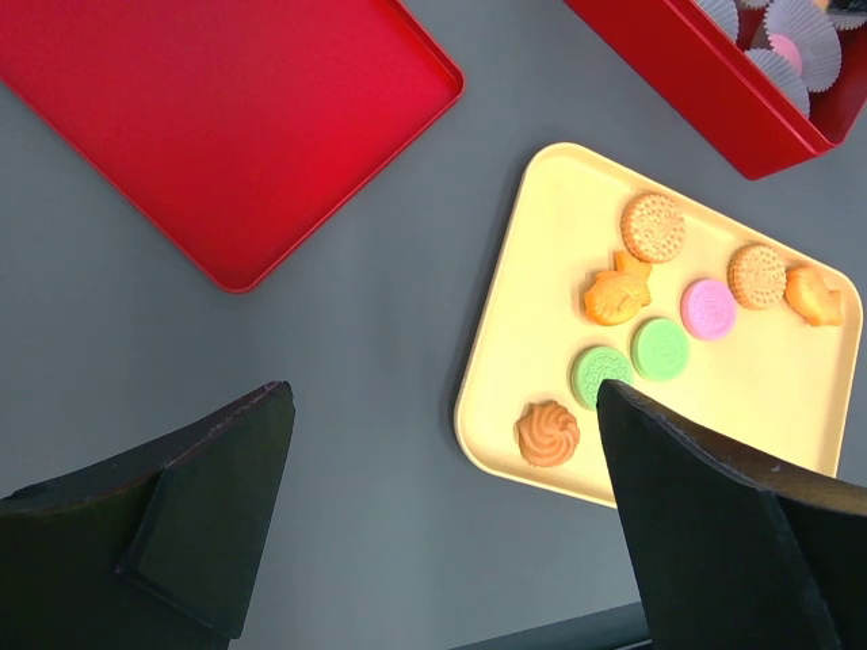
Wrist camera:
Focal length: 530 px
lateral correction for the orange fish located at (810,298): right
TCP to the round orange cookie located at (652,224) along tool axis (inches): 8.2
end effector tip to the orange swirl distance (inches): 7.9
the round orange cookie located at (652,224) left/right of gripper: right
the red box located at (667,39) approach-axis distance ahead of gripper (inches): 11.3
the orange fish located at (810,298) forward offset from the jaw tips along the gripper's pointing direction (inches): 7.5
